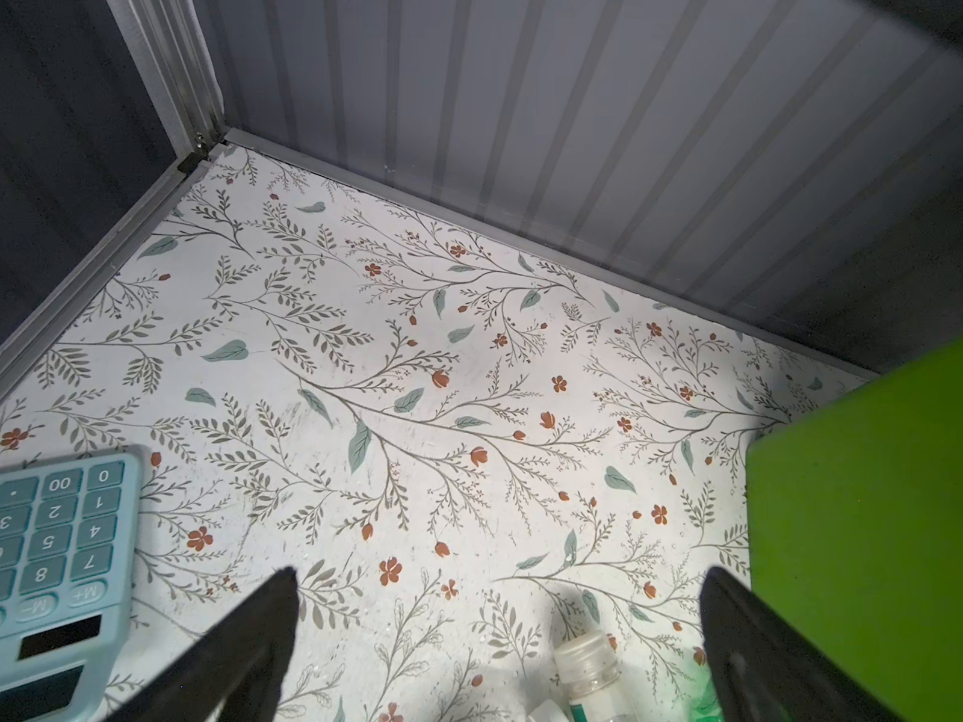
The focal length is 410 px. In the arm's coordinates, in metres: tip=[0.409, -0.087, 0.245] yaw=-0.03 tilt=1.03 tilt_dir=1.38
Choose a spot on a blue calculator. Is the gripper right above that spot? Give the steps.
Blue calculator: pixel (25, 537)
Spot straight below the gripper: (412, 614)
Error right in the picture ≈ -0.229 m
Error up in the picture ≈ 0.038 m
Picture right, in the arm's axes = (cos(yaw), sin(yaw)) = (cos(-0.03), sin(-0.03)) = (1.000, -0.030)
Picture up, in the arm's axes = (-sin(yaw), cos(yaw)) = (0.030, 1.000)
Move = error right × picture right + error up × picture up = -0.229 × (1.000, -0.030) + 0.038 × (0.030, 1.000) = (-0.228, 0.045) m
Target = tip + move = (0.409, -0.087) + (-0.228, 0.045) = (0.181, -0.042) m
Distance to move = √((-0.228)² + 0.045²) = 0.232 m
Lined up (within 0.02 m)? 0.232 ≥ 0.02, so no
